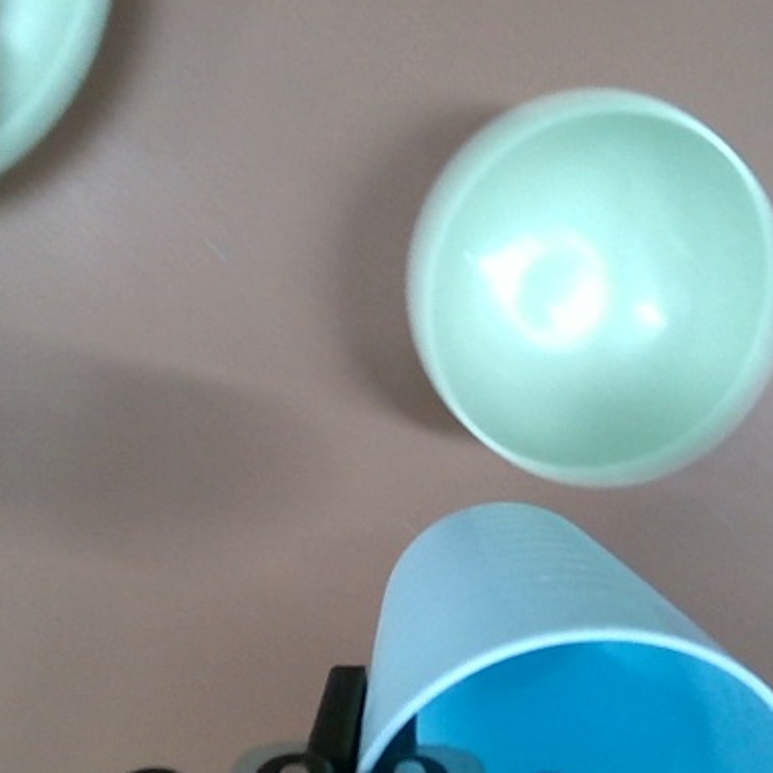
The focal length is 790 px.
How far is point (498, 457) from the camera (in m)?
0.346
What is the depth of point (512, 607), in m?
0.136
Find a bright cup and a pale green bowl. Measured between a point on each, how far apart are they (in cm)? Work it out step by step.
Bright cup: pixel (483, 587), depth ≈ 14.9 cm
Pale green bowl: pixel (601, 262), depth ≈ 32.1 cm
Offset in the image plane ≈ 11.9 cm
Depth offset = 32.1 - 14.9 = 17.2 cm
Distance = √(offset in the image plane² + depth offset²) = √(11.9² + 17.2²) = 20.9 cm
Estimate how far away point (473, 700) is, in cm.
20.4
